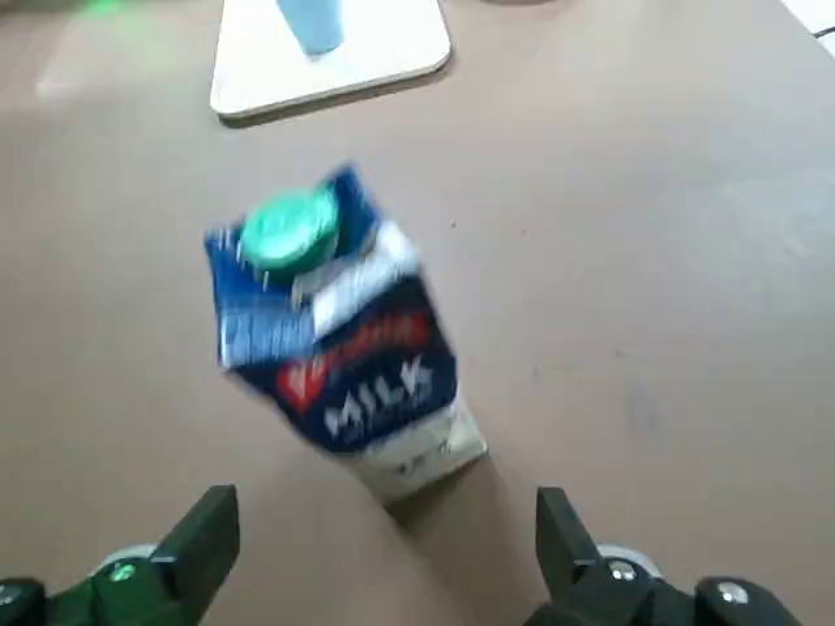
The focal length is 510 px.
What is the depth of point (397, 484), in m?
0.276
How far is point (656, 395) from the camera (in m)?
0.315
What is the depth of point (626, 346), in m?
0.335
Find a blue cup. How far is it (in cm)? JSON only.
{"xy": [315, 20], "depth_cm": 54.2}
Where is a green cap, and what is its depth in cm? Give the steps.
Location: (291, 234)
Endpoints: (241, 237), (339, 228)
Apparent size = √((339 - 241)² + (237 - 228)²) = 98 px
Actual size ≈ 3.5 cm
Depth = focal length · actual size / apparent size = 510 · 3.5 / 98 = 18.2 cm
